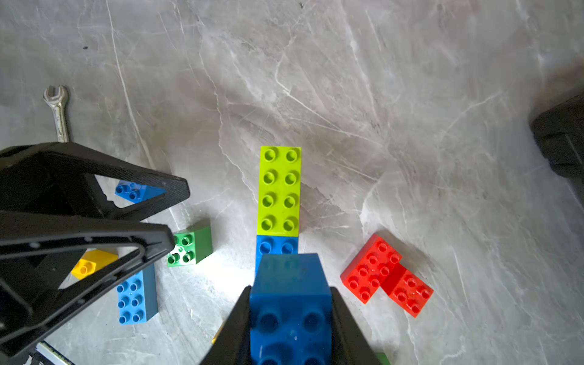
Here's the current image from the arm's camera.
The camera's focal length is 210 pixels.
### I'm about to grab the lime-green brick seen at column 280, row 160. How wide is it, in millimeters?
roughly 31 millimeters

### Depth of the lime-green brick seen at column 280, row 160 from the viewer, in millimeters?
Maybe 155 millimeters.

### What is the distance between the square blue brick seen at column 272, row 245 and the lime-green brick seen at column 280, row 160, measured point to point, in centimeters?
Close to 6 centimeters.

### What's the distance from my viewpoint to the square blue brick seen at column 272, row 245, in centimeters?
15 centimeters from the camera.

